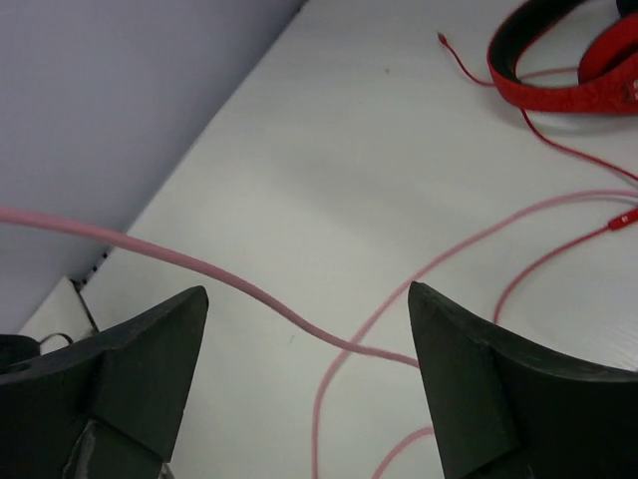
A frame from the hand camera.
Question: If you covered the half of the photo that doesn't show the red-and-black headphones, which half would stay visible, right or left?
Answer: Right

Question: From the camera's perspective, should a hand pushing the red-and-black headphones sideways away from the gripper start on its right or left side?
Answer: Left

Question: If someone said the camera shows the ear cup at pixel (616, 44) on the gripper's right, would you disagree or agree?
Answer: Agree

